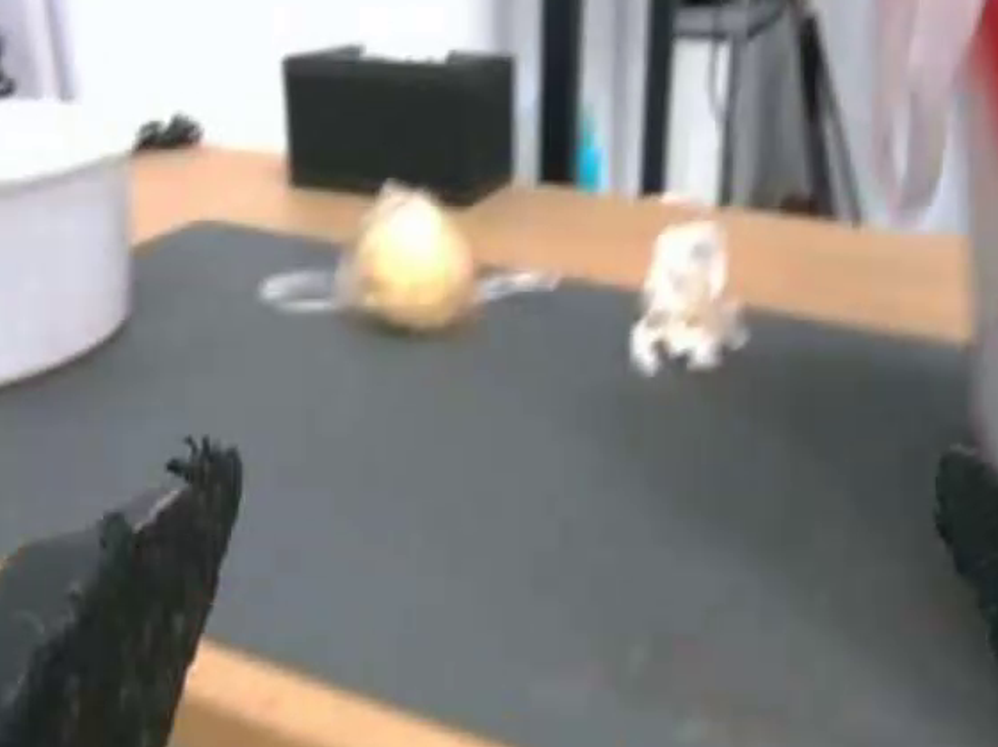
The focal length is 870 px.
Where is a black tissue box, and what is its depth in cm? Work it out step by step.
Position in the image: (415, 123)
Endpoints: (287, 118), (511, 131)
Span in pixels = √((511 - 287)² + (131 - 118)²) = 224 px
Actual span ≈ 22.1 cm
Depth = focal length · actual span / span in pixels = 870 · 22.1 / 224 = 85.8 cm
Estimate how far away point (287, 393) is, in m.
0.497
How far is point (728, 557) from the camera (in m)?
0.380
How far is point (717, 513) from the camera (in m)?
0.407
